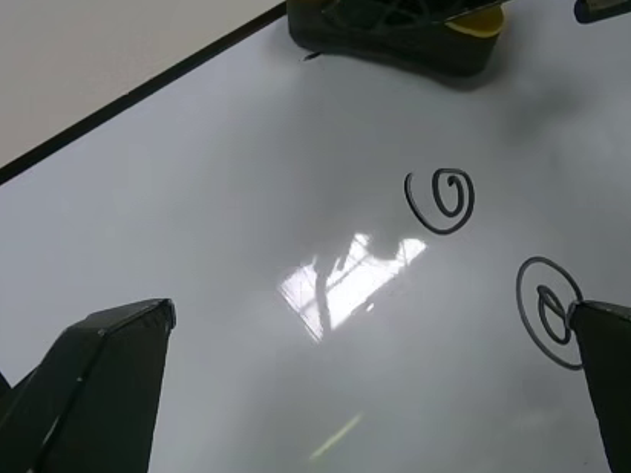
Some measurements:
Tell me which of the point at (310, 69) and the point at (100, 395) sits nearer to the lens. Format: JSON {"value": "point at (100, 395)"}
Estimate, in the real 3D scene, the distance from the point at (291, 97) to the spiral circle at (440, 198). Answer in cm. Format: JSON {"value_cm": 5.8}
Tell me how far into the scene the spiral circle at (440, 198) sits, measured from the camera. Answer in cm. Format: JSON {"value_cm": 18.6}
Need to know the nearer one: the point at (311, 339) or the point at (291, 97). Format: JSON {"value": "point at (311, 339)"}
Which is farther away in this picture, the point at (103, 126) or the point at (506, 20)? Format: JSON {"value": "point at (506, 20)"}
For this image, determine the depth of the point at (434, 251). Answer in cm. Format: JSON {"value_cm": 17.8}
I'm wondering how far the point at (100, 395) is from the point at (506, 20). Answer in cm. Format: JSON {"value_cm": 20.0}
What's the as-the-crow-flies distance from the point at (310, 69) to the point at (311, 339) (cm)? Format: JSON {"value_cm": 9.2}
